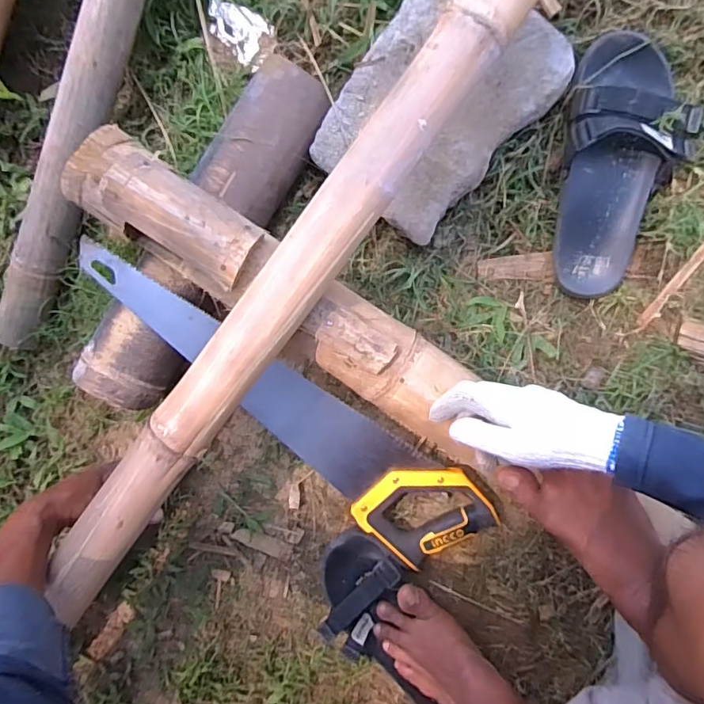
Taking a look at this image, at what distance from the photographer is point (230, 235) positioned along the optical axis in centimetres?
50.1

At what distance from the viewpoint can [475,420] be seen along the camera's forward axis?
1.603 feet

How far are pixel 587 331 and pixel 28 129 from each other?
2.573 feet

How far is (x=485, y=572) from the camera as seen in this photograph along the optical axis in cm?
66.1

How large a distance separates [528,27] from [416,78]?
0.582 ft

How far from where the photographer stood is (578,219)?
607 mm

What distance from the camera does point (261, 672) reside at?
713 mm

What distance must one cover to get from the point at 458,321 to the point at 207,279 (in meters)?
0.31

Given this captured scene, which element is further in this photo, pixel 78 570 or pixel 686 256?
pixel 686 256

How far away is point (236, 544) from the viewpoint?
2.314 feet

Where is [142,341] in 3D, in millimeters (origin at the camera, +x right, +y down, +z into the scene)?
(-242, -12, 597)

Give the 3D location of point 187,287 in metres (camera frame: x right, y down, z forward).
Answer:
(-0.183, -0.072, 0.577)

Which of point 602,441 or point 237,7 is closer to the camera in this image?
point 602,441

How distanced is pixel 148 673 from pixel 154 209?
652mm

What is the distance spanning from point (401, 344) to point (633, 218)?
307mm

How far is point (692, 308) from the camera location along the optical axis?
0.62 m

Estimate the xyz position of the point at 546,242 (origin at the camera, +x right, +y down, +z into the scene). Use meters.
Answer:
(0.240, -0.136, 0.641)

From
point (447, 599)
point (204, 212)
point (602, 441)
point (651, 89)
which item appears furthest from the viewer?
point (447, 599)

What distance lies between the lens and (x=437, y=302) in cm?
64.9

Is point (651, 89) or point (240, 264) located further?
point (651, 89)

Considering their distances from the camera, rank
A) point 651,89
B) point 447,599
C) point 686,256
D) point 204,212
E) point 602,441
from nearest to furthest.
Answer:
point 602,441, point 204,212, point 651,89, point 686,256, point 447,599

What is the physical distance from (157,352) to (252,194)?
8.42 inches

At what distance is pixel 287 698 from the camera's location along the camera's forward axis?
2.304 ft
